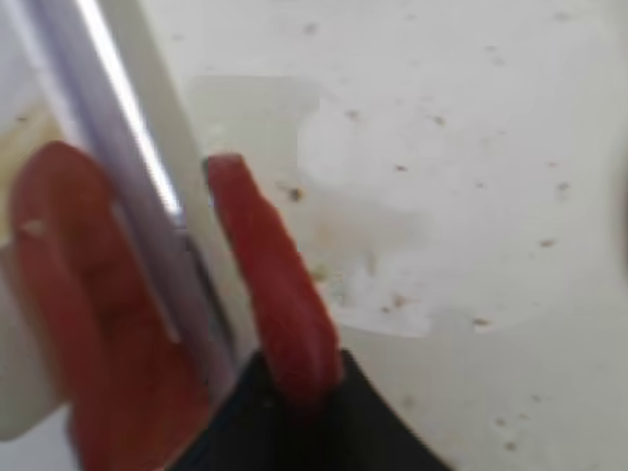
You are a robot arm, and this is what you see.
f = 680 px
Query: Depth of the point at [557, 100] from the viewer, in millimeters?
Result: 196 millimeters
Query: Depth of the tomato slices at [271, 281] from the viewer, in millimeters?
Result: 105 millimeters
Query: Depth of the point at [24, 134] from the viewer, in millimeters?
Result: 188 millimeters
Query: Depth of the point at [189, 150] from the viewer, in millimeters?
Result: 191 millimeters
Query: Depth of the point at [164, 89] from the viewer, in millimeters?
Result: 187 millimeters
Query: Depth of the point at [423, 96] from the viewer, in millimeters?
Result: 193 millimeters
